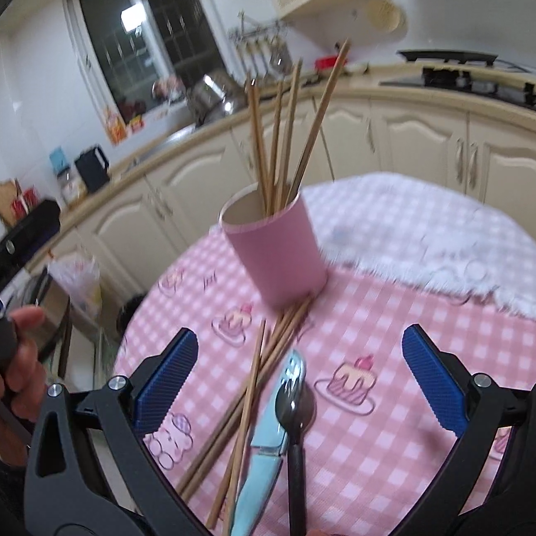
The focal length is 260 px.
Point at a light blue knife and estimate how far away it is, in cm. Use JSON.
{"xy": [269, 439], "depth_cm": 16.6}
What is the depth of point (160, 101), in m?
1.255
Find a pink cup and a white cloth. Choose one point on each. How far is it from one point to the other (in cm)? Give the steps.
Pink cup: at (278, 252), depth ~ 22.1 cm
White cloth: at (396, 227), depth ~ 31.1 cm
Offset in the image plane ~ 14.5 cm
Depth offset = 31.1 - 22.1 = 9.0 cm
Total distance = sqrt(offset in the image plane**2 + depth offset**2) = sqrt(14.5**2 + 9.0**2) = 17.1 cm
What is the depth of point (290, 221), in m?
0.212
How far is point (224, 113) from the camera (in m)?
1.083
